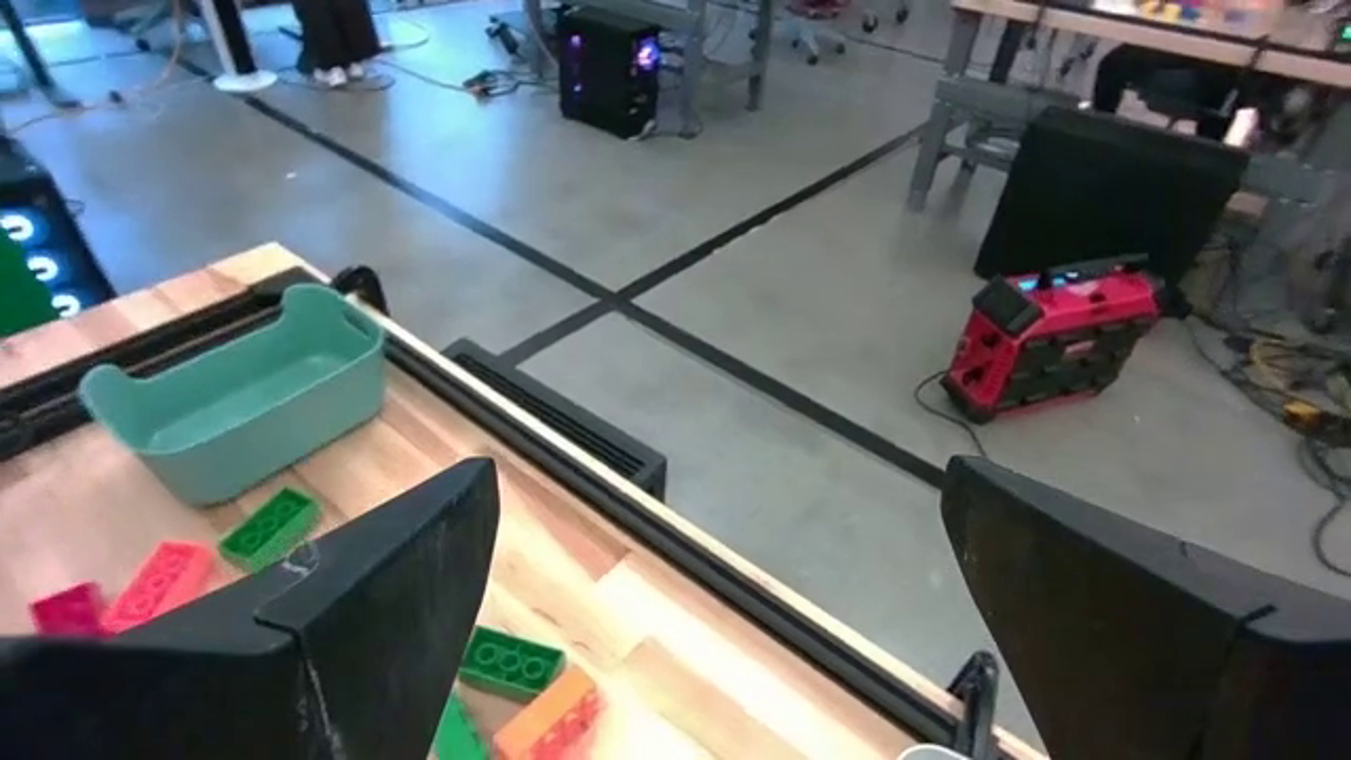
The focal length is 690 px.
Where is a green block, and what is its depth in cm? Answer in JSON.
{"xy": [514, 666], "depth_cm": 44.6}
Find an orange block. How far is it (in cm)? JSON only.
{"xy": [575, 708], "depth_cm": 41.2}
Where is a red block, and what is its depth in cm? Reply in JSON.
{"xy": [165, 587], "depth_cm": 46.4}
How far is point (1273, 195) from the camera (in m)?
2.02
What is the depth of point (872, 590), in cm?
148.5
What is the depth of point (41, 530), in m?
0.52
